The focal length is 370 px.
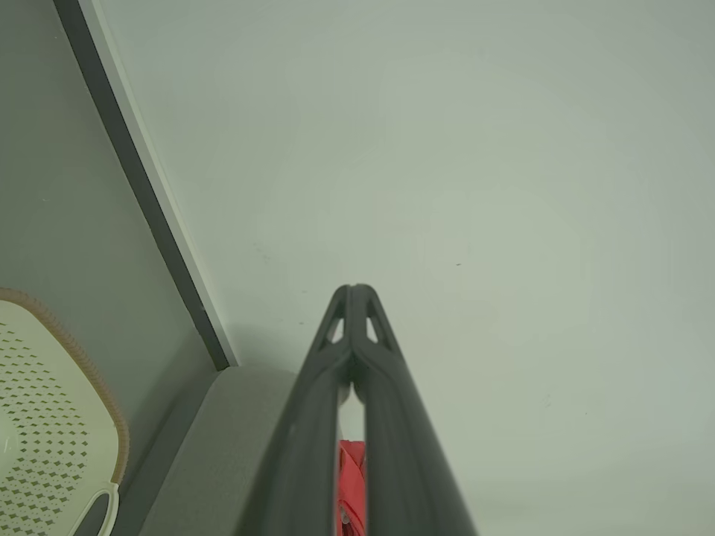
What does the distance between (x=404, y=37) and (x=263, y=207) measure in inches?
13.33

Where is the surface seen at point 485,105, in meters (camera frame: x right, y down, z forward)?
(0.192, -0.243, 0.545)

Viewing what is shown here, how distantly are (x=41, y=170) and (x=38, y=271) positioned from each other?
144 mm

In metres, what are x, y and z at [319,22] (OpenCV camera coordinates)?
(-0.051, -0.336, 0.496)

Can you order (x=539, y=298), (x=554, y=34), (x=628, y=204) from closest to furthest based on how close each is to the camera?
1. (x=554, y=34)
2. (x=628, y=204)
3. (x=539, y=298)

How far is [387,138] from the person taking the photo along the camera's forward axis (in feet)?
1.888

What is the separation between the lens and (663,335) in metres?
0.675

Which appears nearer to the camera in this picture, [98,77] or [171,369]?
[98,77]

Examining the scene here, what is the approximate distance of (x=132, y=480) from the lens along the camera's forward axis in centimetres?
59.8

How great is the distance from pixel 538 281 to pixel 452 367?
0.262 m

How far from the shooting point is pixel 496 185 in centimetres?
60.3

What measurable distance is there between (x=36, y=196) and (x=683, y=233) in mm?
987

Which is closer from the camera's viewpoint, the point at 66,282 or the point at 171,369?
the point at 66,282

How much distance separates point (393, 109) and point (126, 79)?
0.405 metres

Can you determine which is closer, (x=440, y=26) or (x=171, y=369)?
(x=440, y=26)

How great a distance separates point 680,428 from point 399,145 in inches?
35.12

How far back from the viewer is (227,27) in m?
0.497

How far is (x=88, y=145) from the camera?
57.1cm

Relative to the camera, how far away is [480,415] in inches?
32.43

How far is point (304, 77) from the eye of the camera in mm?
530

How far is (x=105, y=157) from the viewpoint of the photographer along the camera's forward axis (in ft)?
1.973

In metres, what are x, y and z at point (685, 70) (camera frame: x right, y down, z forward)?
(0.445, -0.269, 0.479)

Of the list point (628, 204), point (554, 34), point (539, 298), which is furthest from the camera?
point (539, 298)
